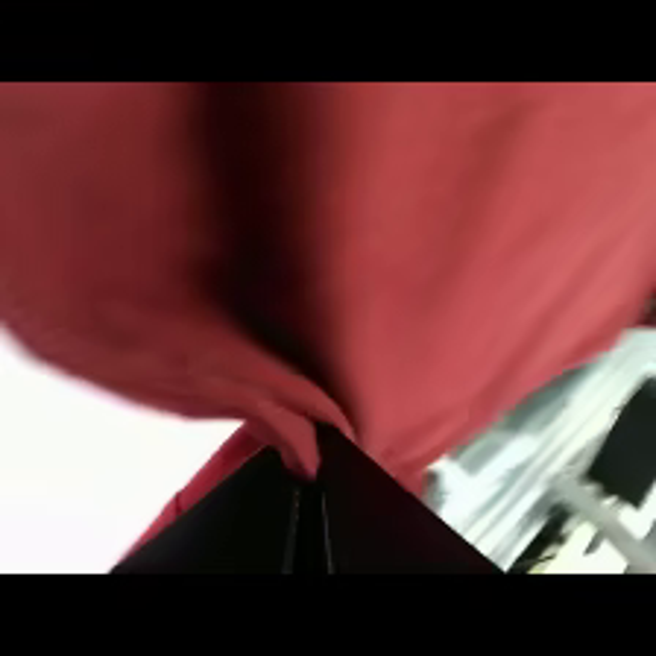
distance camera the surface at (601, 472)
Measured from the camera, the surface at (601, 472) is 0.754 metres away.
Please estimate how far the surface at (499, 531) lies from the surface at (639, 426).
The distance separating the surface at (499, 531) and the surface at (639, 426) is roughly 0.222 metres.
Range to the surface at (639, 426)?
The camera sees the surface at (639, 426) at a depth of 0.728 metres.
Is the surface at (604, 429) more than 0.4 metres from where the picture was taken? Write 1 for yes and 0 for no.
1
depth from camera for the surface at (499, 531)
The z-distance from the camera to the surface at (499, 531) is 0.619 metres.
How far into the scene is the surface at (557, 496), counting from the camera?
The distance from the camera to the surface at (557, 496) is 0.708 metres.
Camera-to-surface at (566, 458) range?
The camera depth at the surface at (566, 458) is 0.683 metres.
